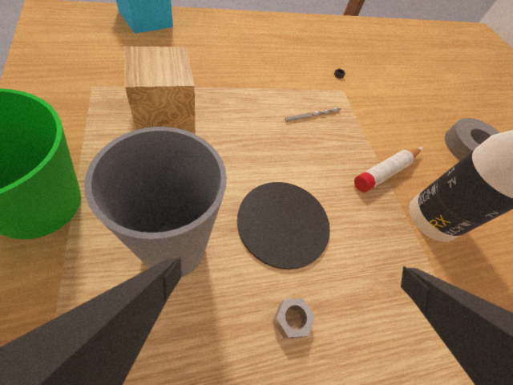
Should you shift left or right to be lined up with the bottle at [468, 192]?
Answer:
right
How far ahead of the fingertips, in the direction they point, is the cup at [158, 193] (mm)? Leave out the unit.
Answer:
91
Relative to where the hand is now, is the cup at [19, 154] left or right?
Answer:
left
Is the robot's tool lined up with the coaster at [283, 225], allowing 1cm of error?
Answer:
nope
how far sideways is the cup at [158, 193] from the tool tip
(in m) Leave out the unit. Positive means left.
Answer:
+0.087
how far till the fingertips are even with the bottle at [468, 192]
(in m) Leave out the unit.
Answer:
0.129
